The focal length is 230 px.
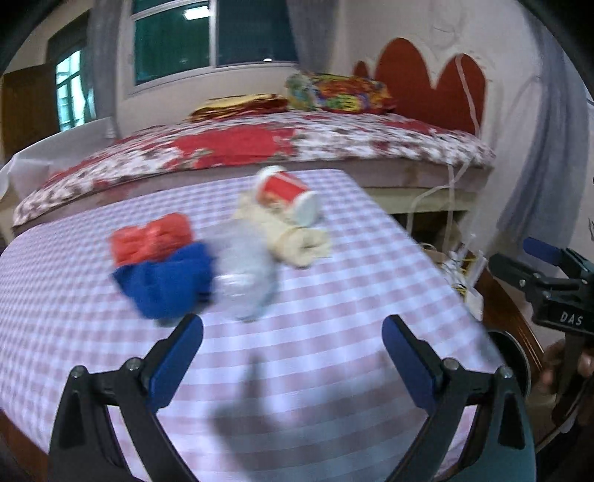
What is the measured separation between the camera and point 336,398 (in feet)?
0.455

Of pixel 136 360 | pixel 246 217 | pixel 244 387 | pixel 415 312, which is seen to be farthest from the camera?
pixel 246 217

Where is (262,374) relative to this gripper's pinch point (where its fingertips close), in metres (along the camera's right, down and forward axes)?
(-0.021, 0.059, 0.027)

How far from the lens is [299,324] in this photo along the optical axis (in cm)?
19.4

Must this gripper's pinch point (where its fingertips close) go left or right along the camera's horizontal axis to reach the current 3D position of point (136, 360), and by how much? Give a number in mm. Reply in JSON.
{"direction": "left", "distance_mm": 59}

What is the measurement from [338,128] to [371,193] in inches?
8.32

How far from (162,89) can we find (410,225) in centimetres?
218.9

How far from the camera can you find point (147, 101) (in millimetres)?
1404

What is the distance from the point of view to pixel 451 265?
821 millimetres

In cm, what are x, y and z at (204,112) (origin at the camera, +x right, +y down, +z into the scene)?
(-43.5, -71.6, 93.3)

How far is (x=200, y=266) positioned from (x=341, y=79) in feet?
4.858

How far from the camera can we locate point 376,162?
54.7 centimetres

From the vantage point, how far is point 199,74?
4.668 feet

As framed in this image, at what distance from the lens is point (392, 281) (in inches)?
8.86

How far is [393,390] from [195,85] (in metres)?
2.262

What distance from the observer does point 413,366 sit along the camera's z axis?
73mm

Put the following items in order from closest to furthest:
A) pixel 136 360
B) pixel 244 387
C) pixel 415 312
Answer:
pixel 136 360 < pixel 244 387 < pixel 415 312

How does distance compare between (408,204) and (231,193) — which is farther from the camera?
(408,204)

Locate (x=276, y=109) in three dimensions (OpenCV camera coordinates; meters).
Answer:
(-0.066, -0.714, 0.963)

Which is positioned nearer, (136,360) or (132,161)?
(136,360)

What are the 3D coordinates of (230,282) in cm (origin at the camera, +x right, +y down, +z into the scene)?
(-5.0, 2.4, 18.5)

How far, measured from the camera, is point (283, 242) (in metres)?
0.246

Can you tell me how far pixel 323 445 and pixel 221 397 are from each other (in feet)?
0.273

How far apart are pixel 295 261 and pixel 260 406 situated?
0.502ft

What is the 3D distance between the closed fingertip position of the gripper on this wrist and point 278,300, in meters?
0.088

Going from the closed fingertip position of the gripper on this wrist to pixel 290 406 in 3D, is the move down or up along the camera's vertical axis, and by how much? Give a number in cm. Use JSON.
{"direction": "down", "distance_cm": 7.6}

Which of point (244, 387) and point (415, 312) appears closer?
point (244, 387)
